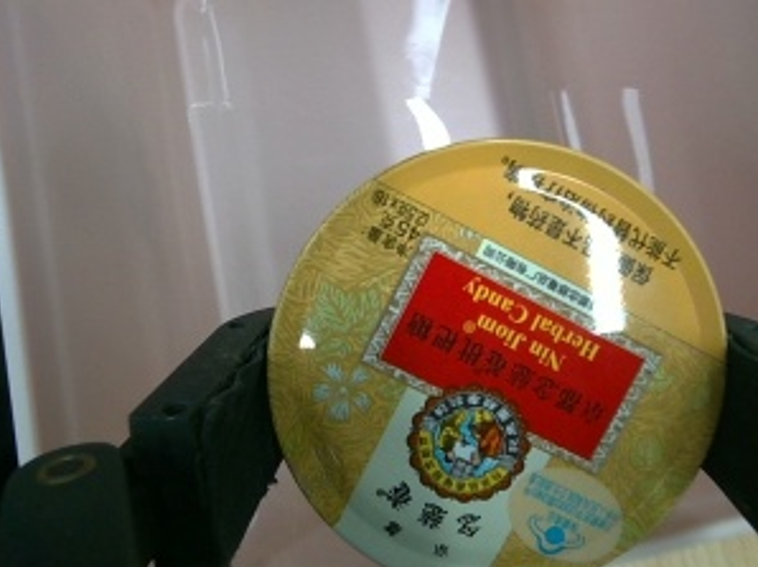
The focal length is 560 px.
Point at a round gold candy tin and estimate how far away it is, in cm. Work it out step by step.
Location: (497, 349)
Opposite edges: (270, 366), (723, 366)
Size in pixels = 723 − 270 = 453 px
Physical size ≈ 6.7 cm
Depth = focal length × physical size / size in pixels = 560 × 6.7 / 453 = 8.3 cm
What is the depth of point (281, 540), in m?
0.21
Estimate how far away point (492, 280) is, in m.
0.08
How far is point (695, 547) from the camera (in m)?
0.24
